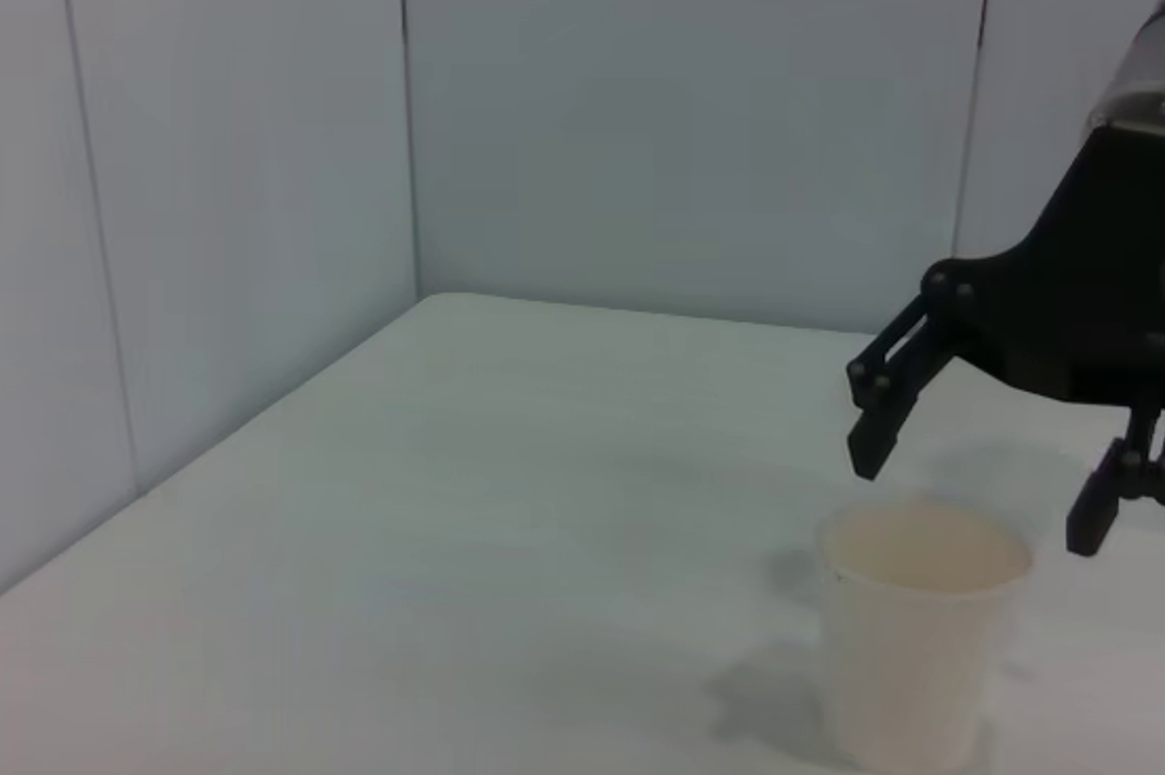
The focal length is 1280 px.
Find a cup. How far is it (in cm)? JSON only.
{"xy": [919, 630], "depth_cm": 42.2}
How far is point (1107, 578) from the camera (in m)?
0.591
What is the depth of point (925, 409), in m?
0.770
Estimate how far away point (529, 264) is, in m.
0.923
